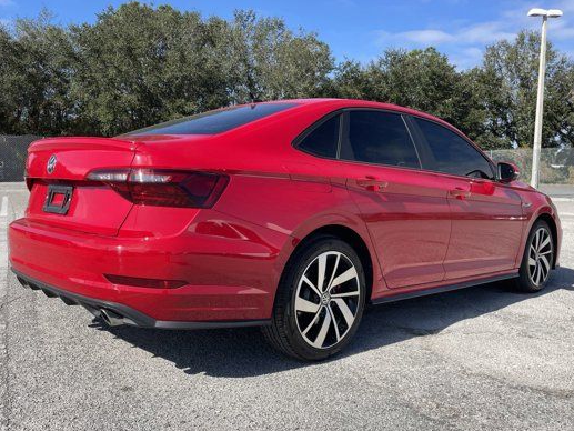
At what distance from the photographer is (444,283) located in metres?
4.30

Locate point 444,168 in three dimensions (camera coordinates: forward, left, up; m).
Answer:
(4.44, -1.24, 0.37)

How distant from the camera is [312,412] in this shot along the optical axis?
2691 millimetres

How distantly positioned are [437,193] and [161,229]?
2249 mm

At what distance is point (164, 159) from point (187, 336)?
1.51m

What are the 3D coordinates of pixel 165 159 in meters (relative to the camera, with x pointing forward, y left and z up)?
(2.81, 0.60, 0.28)

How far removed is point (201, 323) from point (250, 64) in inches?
1424

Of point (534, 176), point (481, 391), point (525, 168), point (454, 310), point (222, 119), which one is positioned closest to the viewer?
point (481, 391)

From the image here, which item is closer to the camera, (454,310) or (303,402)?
(303,402)

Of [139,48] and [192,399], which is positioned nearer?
[192,399]

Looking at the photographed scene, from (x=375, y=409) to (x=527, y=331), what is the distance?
1.90 meters

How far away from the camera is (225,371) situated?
3.21 meters

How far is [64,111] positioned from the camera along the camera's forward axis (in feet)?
120

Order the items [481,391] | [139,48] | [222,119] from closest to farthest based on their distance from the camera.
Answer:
1. [481,391]
2. [222,119]
3. [139,48]

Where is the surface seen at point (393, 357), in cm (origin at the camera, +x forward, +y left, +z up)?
(349, -66, -88)

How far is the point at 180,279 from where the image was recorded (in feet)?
9.12

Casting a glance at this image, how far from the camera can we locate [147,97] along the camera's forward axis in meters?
33.6

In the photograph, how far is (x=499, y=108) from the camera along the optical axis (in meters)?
44.3

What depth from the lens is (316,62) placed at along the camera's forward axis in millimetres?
36148

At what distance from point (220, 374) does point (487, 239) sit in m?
2.69

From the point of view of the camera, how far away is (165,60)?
34341 millimetres

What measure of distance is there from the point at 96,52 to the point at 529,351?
35229 millimetres

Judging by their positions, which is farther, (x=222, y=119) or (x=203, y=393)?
(x=222, y=119)
